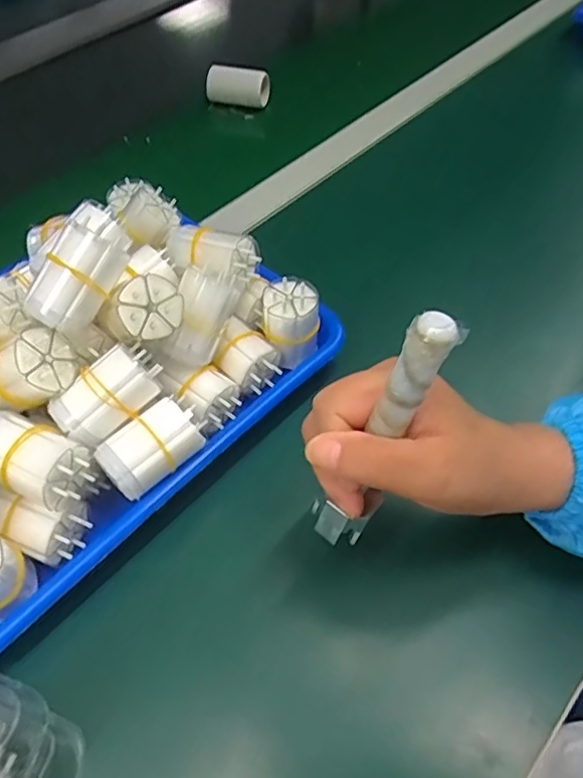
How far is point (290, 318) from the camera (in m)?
0.406
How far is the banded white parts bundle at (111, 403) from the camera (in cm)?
35.2
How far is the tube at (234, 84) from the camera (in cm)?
66.8
